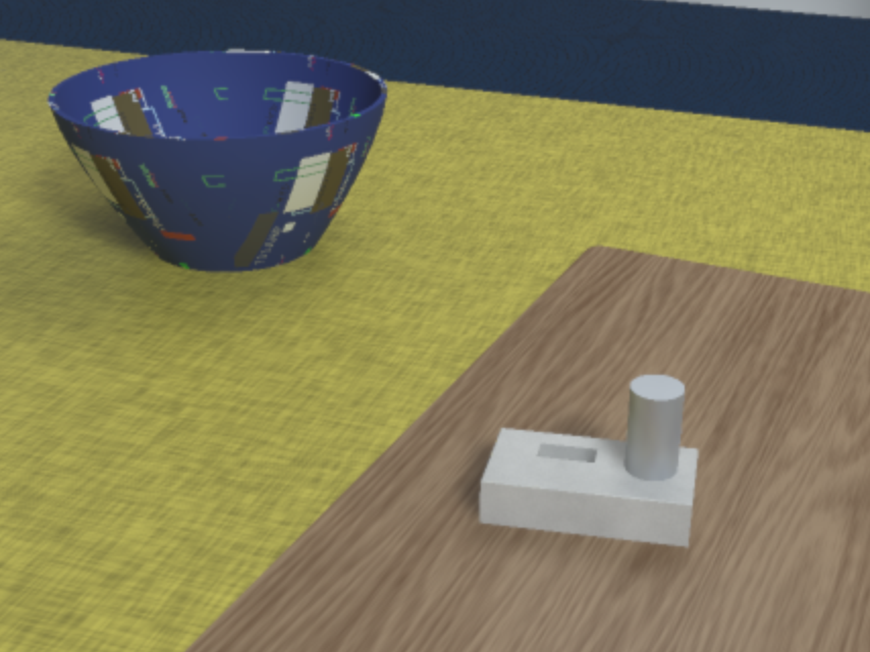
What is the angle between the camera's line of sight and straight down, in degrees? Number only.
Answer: 65
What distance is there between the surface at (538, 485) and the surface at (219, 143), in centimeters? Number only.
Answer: 25
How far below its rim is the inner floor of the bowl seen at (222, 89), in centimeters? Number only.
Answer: 8
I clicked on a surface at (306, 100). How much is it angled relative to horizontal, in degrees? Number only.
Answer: 68
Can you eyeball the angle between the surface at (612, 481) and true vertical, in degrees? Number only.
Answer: 90
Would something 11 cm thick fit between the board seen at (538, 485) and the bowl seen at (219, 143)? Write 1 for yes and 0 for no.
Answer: 1
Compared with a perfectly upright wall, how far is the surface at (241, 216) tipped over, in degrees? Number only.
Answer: 28
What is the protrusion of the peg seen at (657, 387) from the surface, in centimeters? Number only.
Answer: 3
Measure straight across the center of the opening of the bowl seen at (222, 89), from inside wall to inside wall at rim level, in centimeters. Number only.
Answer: 17
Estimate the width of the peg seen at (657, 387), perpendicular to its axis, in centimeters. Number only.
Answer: 2
